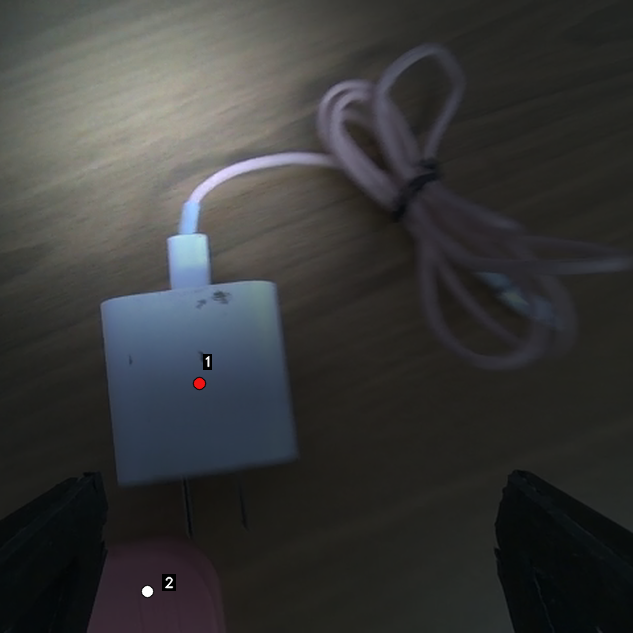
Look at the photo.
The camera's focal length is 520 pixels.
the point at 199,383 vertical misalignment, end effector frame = 0.9cm up
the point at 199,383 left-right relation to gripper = left
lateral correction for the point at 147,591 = 3.5cm left
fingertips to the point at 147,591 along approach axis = 0.8cm
